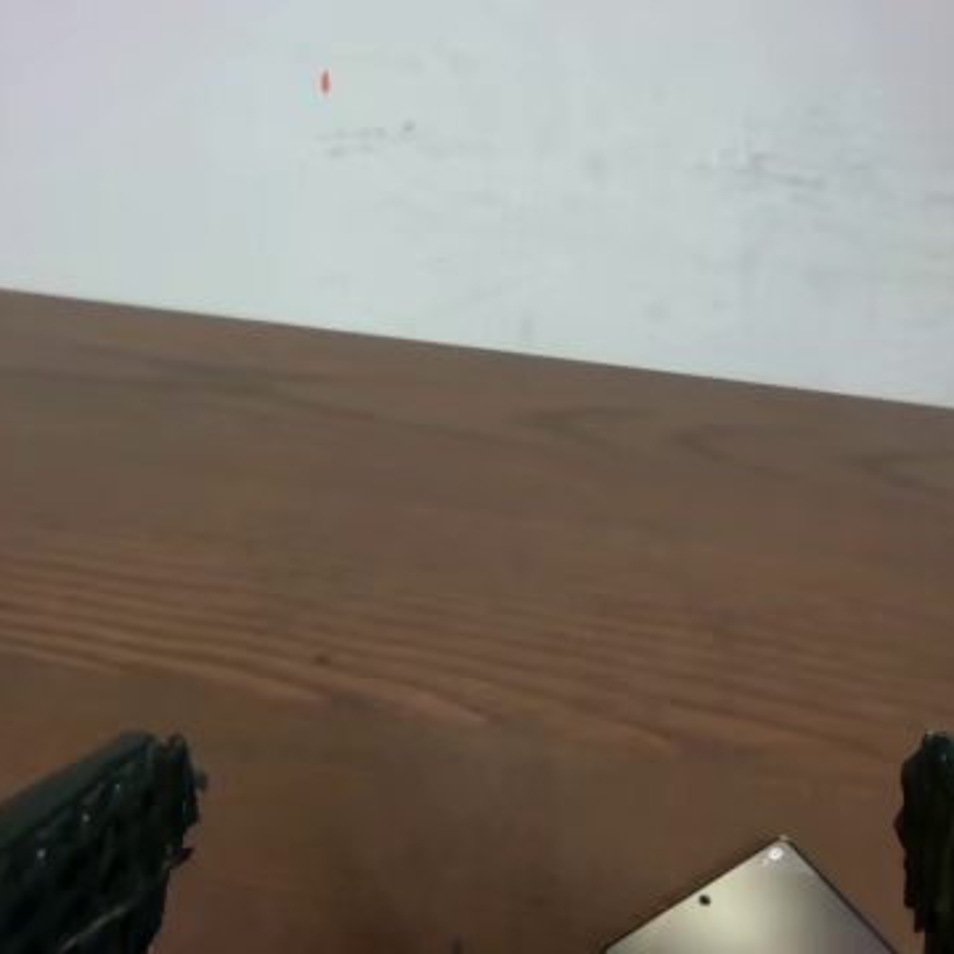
Is the phone positioned to the left or right of the gripper in this frame? Answer in a sentence.
With respect to the fingers, the phone is located on the right.

Should the gripper go up or down in the onboard camera view so it's aimed squarely at the phone? Answer in a sentence.
In the camera picture, the jaws need to travel toward the phone by going down.

How far is the phone beyond where the jaws currently end, along the gripper axis? Report lengths in centimetres. Roughly is fine. Answer in a sentence.
The remaining forward travel before the fingers are even with the phone is 10 centimeters.

